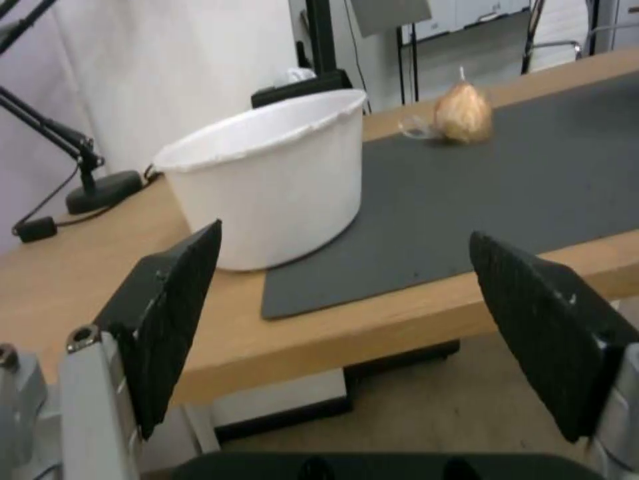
[request] Which is closer to where the photo was taken from, the point at (250, 376) or the point at (144, 28)?
Options: the point at (250, 376) | the point at (144, 28)
[reply] the point at (250, 376)
[request] Which is closer to where the photo was taken from, the point at (498, 305) or the point at (117, 102)?
Options: the point at (117, 102) | the point at (498, 305)
[reply] the point at (498, 305)
[request] Which is closer to where the photo was taken from, the point at (152, 416) or the point at (247, 321)?
Options: the point at (247, 321) | the point at (152, 416)
[reply] the point at (152, 416)
[request] What's the depth to the point at (482, 183)?
Options: 16.7 centimetres | 36.0 centimetres | 77.2 centimetres | 165.8 centimetres
[reply] 36.0 centimetres
